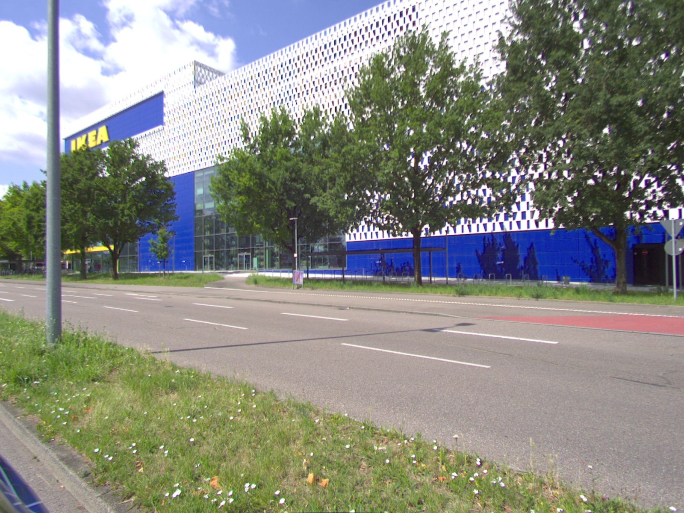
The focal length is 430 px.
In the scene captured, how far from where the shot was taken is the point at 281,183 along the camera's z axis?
1193 inches

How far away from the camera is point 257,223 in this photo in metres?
35.9

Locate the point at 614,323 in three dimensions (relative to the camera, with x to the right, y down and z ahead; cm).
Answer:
(786, 188, 1240)

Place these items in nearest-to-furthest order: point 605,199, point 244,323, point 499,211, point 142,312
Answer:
point 244,323 → point 142,312 → point 605,199 → point 499,211

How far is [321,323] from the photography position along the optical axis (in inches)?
478

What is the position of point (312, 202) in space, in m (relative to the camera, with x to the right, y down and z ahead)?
(-2.06, -3.61, 29.63)

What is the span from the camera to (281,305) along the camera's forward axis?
19990 mm

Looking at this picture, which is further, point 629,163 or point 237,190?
point 237,190

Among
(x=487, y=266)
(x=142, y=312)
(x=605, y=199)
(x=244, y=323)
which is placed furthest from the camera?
(x=487, y=266)

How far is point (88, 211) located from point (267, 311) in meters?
36.1

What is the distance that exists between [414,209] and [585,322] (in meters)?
13.8

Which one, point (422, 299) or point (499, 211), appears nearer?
point (422, 299)

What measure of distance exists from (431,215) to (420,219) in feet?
3.71

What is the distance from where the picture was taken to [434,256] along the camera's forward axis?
135ft

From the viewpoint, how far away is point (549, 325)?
12.4 m

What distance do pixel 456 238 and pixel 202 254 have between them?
98.1 feet

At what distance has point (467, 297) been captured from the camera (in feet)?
67.3

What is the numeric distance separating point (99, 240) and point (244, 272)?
16863 millimetres

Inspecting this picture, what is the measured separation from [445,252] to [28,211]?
46.7 metres

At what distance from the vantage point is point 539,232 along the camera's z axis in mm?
35636

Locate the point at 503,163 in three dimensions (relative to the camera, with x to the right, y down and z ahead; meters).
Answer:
(8.43, -4.75, 22.36)

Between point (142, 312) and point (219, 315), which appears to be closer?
point (219, 315)

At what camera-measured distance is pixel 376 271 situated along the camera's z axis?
45176 millimetres
